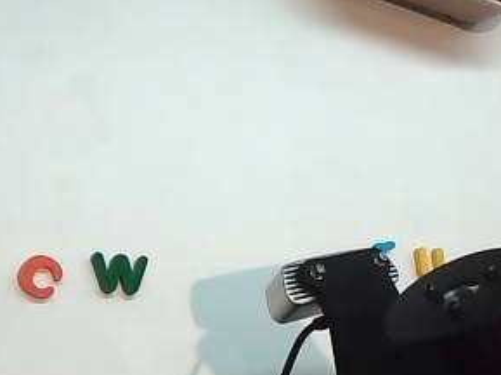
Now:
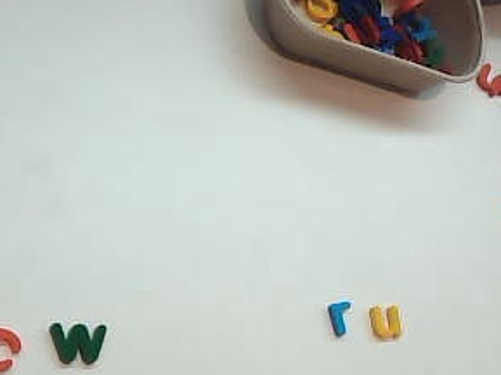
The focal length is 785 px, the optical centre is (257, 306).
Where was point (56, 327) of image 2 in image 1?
[97, 256]
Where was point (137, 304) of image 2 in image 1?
[179, 236]
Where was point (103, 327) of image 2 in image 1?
[144, 258]
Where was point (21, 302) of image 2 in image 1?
[62, 232]
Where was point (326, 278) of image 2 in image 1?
[371, 217]
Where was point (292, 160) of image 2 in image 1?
[340, 92]
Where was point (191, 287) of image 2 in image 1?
[234, 220]
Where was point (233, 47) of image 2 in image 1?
out of view
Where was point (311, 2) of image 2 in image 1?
out of view
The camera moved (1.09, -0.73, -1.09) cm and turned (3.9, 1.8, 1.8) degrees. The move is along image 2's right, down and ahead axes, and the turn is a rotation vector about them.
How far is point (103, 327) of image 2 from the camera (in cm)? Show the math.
Same point in image 1: (144, 258)
Lens distortion: small
Without the rotation = (144, 258) rotated by (-3.9, -1.8, -1.8) degrees = (118, 315)
Shift in x = 118 - 103 = 15 px
Pixels from centre = 118 - 257 = -139 px
Depth = (focal length * move right - pixels from centre * move ahead) / shift = (785 * 1.09 - (-139) * (-1.09)) / 15 = (855.65 - 151.51) / 15 = 704.14 / 15 = 46.9 cm
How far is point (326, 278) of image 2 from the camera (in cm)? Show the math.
Same point in image 1: (371, 217)
Lens distortion: small
Without the rotation = (371, 217) rotated by (-3.9, -1.8, -1.8) degrees = (343, 268)
Shift in x = 343 - 326 = 17 px
Pixels from centre = 343 - 257 = 86 px
Depth = (focal length * move right - pixels from centre * move ahead) / shift = (785 * 1.09 - 86 * (-1.09)) / 17 = (855.65 - (-93.74)) / 17 = 949.39 / 17 = 55.8 cm
